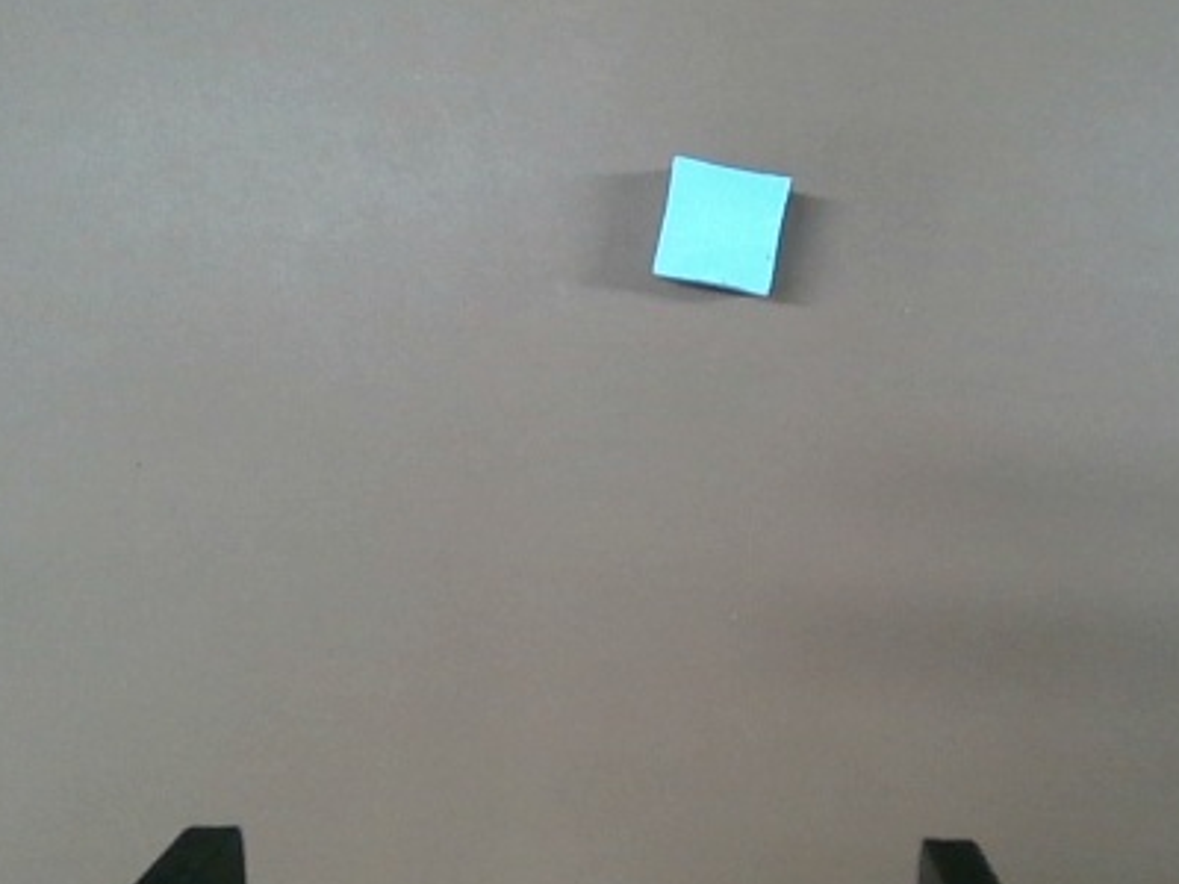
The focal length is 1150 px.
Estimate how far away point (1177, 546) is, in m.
0.647
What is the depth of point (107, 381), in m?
0.650
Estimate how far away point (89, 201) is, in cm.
63.6
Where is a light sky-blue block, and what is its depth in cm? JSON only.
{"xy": [720, 237], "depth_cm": 57.0}
